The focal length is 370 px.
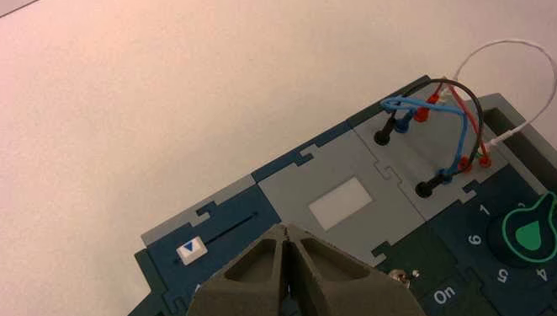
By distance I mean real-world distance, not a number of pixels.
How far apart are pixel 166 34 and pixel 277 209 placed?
0.294 meters

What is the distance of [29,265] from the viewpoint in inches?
13.08

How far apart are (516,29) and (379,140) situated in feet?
1.099

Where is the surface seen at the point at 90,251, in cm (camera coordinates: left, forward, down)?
(18.4, 34.2, 9.1)

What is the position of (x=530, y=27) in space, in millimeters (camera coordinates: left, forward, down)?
(-337, 510, -175)

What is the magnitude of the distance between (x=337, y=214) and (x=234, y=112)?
18.8 cm

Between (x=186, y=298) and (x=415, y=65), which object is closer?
(x=186, y=298)

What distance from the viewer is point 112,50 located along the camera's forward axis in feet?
1.448

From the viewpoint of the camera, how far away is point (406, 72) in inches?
18.18

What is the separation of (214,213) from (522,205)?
25.3 centimetres

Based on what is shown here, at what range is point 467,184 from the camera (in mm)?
311

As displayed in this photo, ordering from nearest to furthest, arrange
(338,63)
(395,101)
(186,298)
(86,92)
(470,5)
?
(186,298)
(395,101)
(86,92)
(338,63)
(470,5)

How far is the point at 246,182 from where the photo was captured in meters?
0.296

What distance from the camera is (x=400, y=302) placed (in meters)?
0.078

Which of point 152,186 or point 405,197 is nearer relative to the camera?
point 405,197

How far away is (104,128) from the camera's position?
398mm

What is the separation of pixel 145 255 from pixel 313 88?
0.274m

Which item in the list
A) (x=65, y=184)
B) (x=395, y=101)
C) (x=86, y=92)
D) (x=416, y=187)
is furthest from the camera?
(x=86, y=92)

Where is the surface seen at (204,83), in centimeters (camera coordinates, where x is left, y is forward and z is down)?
(8.7, 43.2, -8.7)

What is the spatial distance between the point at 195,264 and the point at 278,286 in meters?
0.193

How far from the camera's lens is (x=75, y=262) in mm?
337

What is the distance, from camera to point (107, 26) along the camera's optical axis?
45.6cm
